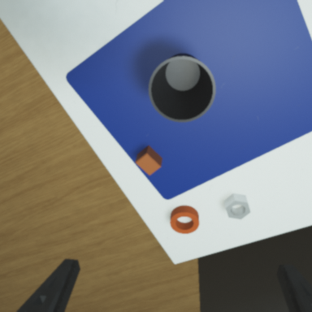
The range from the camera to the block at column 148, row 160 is 41.6 cm.
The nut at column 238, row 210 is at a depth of 47.6 cm.
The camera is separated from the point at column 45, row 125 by 122.8 cm.
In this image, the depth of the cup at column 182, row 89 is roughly 38.1 cm.
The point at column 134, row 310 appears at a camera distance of 188.7 cm.
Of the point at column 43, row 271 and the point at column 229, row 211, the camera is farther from the point at column 43, row 271.
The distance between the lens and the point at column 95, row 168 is 131.9 cm.
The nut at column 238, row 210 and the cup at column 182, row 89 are 23.8 cm apart.
